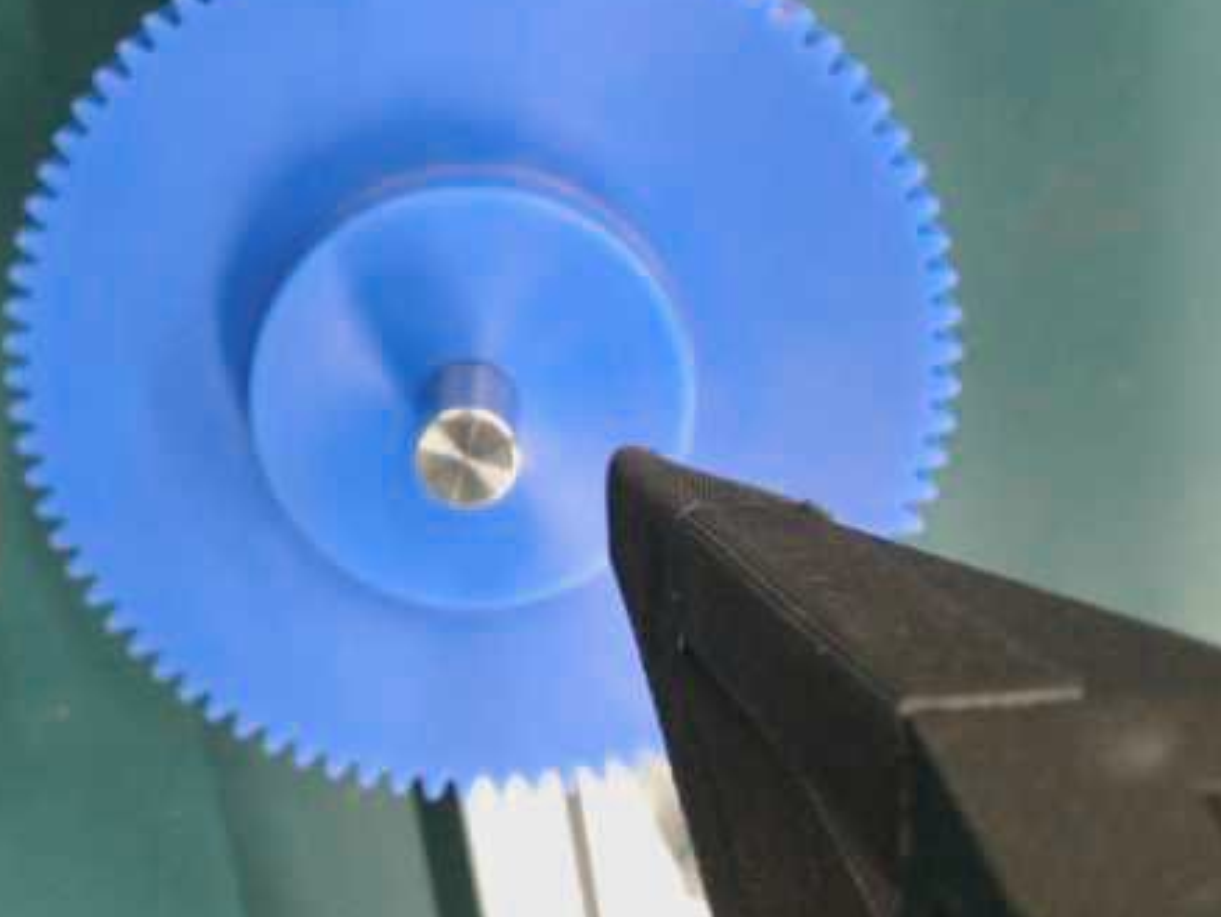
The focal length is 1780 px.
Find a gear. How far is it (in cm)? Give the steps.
Pixel: (514, 185)
Endpoints: (115, 626), (818, 29)
Apparent span = √((818 − 115)² + (626 − 29)²) = 922 px
True span ≈ 11.5 cm
Distance from the camera = focal length × true span / apparent span = 1780 × 11.5 / 922 = 22.2 cm
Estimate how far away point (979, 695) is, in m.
0.097
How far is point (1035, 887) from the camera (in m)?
0.086
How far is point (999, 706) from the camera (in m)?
0.095
